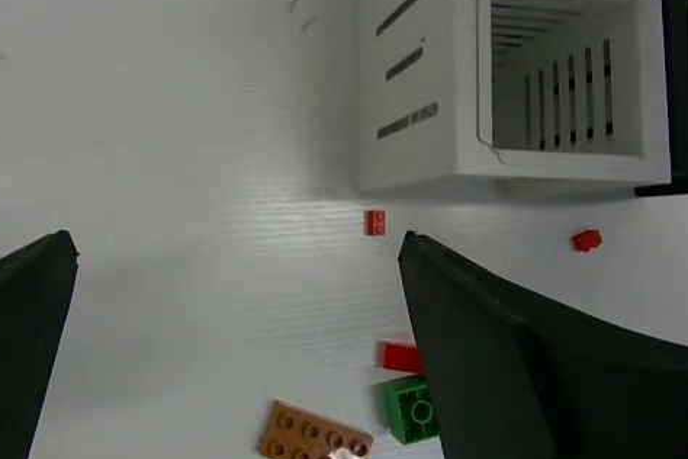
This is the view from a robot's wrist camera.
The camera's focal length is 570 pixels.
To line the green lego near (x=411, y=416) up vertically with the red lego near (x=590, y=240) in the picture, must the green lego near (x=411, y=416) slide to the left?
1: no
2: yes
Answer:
1
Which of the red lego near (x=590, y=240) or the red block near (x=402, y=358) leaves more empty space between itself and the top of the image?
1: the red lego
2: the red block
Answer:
2
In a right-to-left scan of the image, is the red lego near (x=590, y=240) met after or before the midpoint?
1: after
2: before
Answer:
2
